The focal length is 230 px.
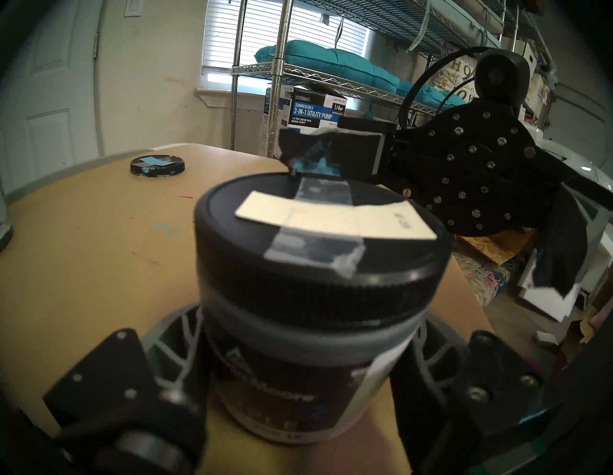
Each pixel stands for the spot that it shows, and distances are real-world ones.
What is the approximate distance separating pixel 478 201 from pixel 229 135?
1101 mm

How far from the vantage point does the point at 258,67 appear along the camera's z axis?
2.144 ft

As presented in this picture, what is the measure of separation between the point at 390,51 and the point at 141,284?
5.460ft

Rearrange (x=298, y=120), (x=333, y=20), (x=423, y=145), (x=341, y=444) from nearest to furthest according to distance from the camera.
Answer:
(x=341, y=444) → (x=423, y=145) → (x=298, y=120) → (x=333, y=20)

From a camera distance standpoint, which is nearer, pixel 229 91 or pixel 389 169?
pixel 389 169

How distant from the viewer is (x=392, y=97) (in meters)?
0.789

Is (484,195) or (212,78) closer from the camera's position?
(484,195)

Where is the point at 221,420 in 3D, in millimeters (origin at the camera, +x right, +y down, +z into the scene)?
(-33, 72, 80)

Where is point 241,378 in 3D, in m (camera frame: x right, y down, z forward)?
(-0.018, 0.041, 0.063)

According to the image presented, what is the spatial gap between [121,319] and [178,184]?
20.0 centimetres

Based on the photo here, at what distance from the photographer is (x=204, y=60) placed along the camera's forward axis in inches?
35.00

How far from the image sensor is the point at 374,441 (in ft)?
0.268

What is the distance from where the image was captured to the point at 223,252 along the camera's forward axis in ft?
0.150

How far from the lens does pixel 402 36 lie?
1033 millimetres

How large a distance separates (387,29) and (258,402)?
1.488 metres

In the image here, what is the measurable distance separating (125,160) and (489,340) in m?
0.432

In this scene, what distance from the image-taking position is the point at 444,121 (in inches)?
5.12

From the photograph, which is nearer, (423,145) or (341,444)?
(341,444)

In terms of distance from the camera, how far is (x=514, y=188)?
0.358ft

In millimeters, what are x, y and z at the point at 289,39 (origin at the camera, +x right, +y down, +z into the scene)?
(-75, -923, 976)

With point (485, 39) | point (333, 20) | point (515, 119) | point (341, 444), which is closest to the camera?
point (341, 444)

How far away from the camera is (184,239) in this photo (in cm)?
17.7

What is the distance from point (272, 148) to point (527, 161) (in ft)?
2.205
